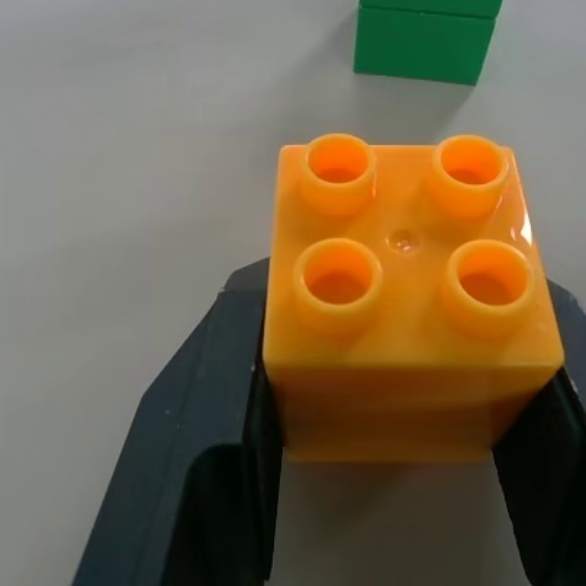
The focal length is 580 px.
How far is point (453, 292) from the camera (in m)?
0.063
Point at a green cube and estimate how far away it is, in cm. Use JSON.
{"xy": [399, 42], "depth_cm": 13.0}
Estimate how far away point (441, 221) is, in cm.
7.5
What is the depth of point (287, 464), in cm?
7.7
